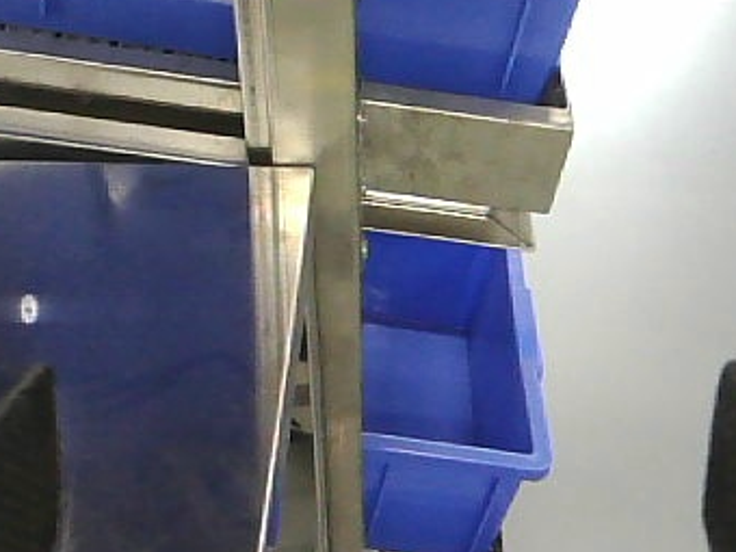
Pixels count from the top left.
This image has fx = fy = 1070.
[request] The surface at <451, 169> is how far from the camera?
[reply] 67.4 cm
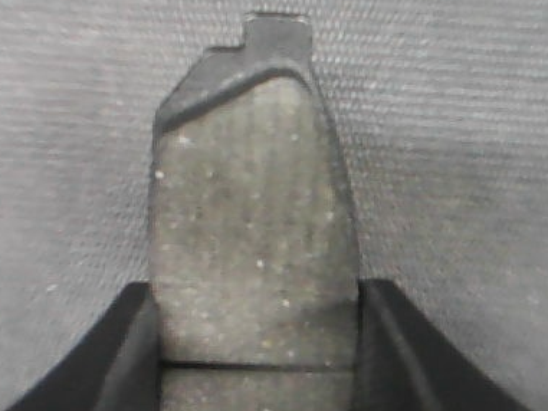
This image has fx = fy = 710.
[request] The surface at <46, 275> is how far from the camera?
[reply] 15.6 cm
